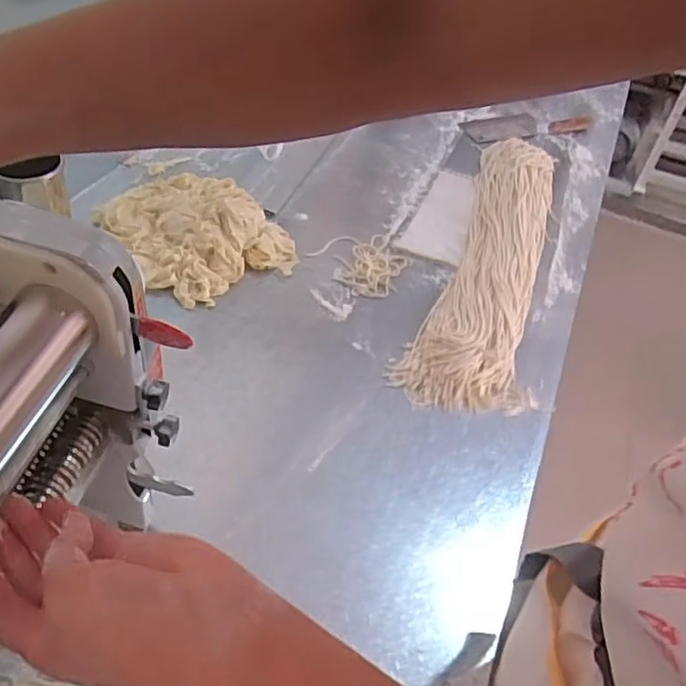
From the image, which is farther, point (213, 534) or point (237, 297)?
point (237, 297)

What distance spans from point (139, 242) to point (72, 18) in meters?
0.686

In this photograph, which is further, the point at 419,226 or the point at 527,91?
the point at 419,226

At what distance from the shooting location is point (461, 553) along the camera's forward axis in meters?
0.714

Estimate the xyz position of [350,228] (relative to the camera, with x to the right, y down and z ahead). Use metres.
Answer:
(0.013, -0.208, 1.146)

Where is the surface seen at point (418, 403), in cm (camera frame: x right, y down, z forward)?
(9.4, 7.6, 83.8)

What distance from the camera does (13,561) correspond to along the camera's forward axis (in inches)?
14.82

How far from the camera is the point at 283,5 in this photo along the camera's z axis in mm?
282

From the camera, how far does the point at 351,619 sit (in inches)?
24.77

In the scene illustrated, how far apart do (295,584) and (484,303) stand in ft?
1.592

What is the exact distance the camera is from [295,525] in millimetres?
685

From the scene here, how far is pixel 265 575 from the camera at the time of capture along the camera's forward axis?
641 millimetres

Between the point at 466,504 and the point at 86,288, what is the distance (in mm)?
510

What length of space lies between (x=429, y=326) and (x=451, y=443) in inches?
7.63

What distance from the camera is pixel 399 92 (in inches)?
11.96

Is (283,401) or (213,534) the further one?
(283,401)

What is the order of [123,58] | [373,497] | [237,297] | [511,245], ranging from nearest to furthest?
[123,58] → [373,497] → [237,297] → [511,245]

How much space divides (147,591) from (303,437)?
0.480 metres

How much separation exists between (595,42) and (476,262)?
764mm

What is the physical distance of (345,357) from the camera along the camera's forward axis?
883 mm

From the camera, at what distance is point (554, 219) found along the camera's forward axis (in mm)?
1228

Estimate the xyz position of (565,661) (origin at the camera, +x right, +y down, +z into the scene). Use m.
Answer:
(0.146, 0.209, 0.454)

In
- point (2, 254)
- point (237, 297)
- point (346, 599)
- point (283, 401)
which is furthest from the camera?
point (237, 297)
